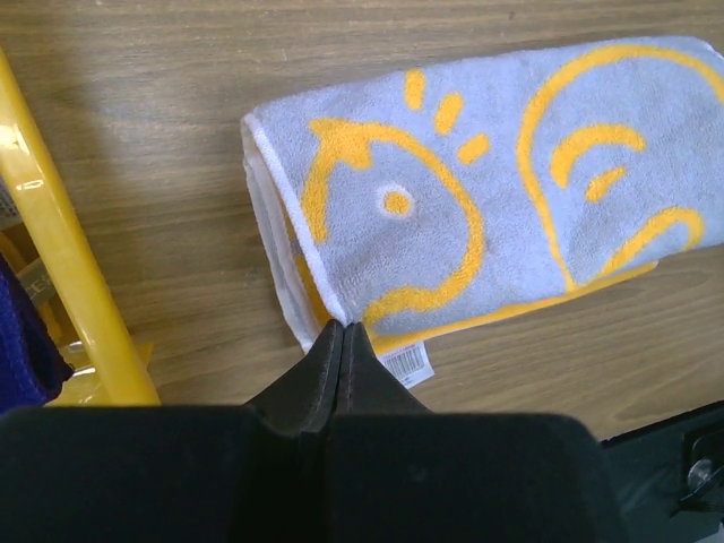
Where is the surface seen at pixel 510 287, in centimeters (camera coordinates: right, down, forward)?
(5.9, 0.4, 17.9)

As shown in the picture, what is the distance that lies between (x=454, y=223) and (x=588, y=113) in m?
0.096

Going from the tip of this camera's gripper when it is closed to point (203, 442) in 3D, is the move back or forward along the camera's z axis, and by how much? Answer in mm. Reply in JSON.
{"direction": "back", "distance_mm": 117}

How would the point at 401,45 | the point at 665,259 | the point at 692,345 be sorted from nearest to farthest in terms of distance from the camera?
the point at 401,45
the point at 665,259
the point at 692,345

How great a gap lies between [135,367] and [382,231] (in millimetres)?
99

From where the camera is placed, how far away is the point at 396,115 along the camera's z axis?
0.604 feet

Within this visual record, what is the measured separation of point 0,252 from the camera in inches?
6.07

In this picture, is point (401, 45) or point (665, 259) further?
point (665, 259)

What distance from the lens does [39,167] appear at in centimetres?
13.0

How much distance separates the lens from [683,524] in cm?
38.3

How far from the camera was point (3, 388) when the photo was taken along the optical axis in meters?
0.142

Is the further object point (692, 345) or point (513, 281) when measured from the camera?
point (692, 345)

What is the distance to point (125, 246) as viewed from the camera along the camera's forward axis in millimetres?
194

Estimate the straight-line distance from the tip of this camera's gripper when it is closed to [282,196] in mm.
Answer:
53

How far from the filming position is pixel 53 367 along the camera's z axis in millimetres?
159

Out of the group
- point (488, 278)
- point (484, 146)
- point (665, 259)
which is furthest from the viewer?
point (665, 259)

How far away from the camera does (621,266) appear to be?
202 millimetres

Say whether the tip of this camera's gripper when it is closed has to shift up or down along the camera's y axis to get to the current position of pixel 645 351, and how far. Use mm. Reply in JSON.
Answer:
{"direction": "down", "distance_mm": 36}

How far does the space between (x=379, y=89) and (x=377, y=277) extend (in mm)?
83

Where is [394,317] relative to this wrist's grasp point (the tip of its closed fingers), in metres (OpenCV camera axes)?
(0.017, -0.004, 0.008)

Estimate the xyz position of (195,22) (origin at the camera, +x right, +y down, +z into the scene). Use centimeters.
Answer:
(-7.2, -10.7, 18.5)

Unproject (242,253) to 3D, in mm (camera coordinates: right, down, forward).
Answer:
(-58, -11, 212)

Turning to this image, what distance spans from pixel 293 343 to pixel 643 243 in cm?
17.6

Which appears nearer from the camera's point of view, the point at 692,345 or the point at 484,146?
the point at 484,146

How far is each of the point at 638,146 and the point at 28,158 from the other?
0.246 metres

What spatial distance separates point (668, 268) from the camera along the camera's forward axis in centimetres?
31.2

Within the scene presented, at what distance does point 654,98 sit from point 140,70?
238mm
